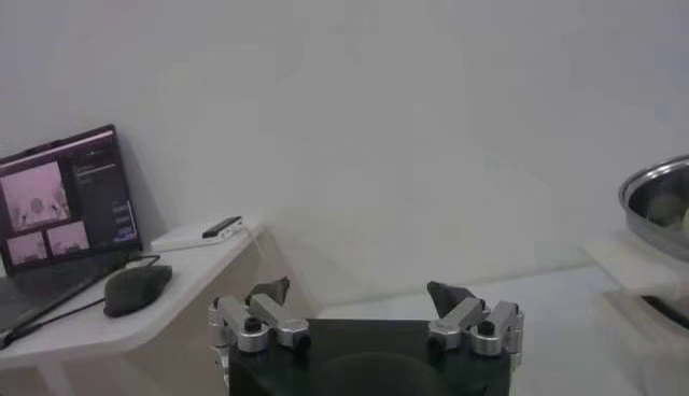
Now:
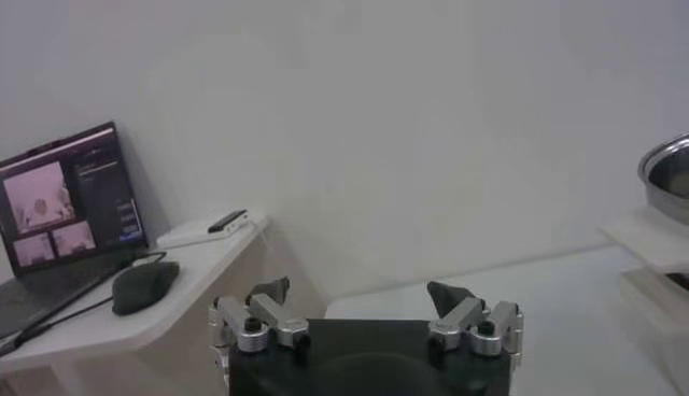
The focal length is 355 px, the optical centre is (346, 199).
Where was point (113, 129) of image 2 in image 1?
[113, 132]
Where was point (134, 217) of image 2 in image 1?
[129, 220]
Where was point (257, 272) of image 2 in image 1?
[250, 278]
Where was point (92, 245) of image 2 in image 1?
[85, 246]
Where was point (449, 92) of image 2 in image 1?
[444, 109]
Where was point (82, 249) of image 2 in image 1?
[75, 249]
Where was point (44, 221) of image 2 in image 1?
[39, 220]
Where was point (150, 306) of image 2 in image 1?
[141, 308]
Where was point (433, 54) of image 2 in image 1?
[429, 72]
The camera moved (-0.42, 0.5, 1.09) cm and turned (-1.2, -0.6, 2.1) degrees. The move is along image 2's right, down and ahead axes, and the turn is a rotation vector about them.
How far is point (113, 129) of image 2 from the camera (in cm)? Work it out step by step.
Match in image 1: (113, 132)
Lens distortion: small
Corrected for the turn = (113, 132) rotated by (1.2, 0.6, -2.1) degrees = (115, 133)
Shift in y = 133 − 129 = 4 px, too small to triangulate
Depth by eye ≈ 66.0 cm
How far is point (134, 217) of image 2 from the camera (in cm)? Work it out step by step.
Match in image 1: (129, 220)
Lens distortion: small
Corrected for the turn = (129, 220) rotated by (1.2, 0.6, -2.1) degrees = (135, 220)
Shift in y = 220 − 217 = 3 px, too small to triangulate
Depth by eye ≈ 68.2 cm
